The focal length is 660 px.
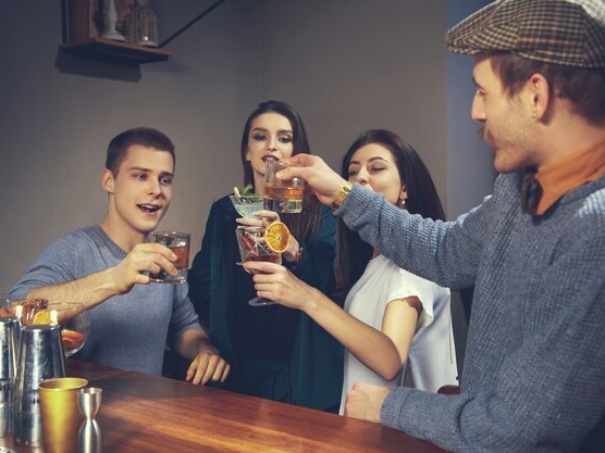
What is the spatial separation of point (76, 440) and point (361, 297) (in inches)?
48.8

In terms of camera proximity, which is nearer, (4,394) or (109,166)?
(4,394)

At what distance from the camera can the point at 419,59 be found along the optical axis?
11.9 feet

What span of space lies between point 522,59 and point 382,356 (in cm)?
100

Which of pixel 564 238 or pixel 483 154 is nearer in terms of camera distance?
pixel 564 238

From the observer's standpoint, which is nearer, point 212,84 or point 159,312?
point 159,312

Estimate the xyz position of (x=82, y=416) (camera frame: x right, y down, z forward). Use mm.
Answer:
(-381, 329, 1147)

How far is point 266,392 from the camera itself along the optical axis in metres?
2.31

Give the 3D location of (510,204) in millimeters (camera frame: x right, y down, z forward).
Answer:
(431, -45, 1375)

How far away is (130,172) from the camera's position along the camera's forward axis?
230 cm

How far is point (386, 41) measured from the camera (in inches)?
149

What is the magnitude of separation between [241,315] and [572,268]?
5.14 feet

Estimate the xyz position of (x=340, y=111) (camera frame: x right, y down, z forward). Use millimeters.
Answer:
(227, -699, 4023)

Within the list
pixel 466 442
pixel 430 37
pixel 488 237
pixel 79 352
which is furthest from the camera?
pixel 430 37

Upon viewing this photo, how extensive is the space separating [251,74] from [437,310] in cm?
262

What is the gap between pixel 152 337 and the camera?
2.18m

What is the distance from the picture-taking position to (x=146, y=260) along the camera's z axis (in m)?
1.67

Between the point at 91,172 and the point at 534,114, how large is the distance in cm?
272

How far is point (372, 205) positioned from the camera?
170 cm

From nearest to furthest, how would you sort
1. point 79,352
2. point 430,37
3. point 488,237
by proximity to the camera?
point 488,237
point 79,352
point 430,37

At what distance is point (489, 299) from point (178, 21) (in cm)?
309

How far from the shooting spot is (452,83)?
355 cm

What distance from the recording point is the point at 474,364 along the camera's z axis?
1346mm
